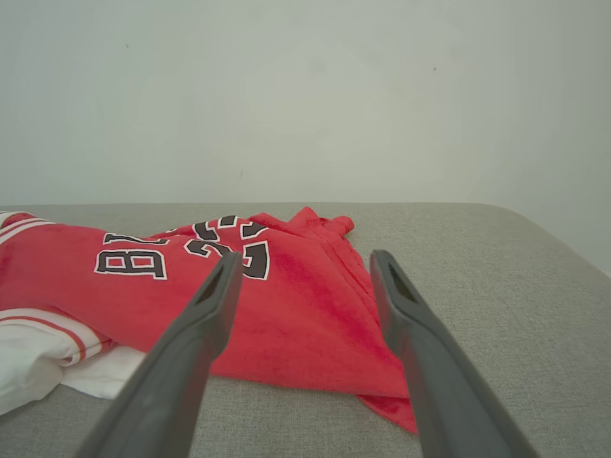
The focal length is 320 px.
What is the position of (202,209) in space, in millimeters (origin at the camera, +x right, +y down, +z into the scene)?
(-158, -30, 498)

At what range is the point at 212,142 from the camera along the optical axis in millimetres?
691

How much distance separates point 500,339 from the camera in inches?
9.94

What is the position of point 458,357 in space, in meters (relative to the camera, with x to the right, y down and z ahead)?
(0.034, 0.028, 0.067)

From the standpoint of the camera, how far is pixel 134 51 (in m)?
0.63

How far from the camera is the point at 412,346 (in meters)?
0.07

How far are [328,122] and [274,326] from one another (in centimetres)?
52.3

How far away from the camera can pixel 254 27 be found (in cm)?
60.6

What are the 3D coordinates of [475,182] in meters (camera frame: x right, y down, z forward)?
(0.379, -0.104, 0.700)

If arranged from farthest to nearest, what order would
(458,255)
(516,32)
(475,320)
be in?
(516,32) → (458,255) → (475,320)

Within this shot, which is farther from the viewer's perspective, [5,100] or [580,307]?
[5,100]

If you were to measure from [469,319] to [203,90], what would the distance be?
2.046 feet

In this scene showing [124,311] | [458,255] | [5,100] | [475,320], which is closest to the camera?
[124,311]

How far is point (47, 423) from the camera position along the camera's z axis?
20.4 centimetres

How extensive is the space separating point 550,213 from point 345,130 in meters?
0.52

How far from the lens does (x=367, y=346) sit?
0.23 meters

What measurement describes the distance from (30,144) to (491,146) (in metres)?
0.99

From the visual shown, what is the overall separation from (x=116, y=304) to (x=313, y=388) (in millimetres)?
162

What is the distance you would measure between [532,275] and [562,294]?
0.03 m

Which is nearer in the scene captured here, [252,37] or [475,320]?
[475,320]

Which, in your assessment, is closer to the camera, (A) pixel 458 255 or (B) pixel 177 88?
(A) pixel 458 255

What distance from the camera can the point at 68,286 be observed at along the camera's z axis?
0.25m

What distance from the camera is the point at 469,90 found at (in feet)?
2.06
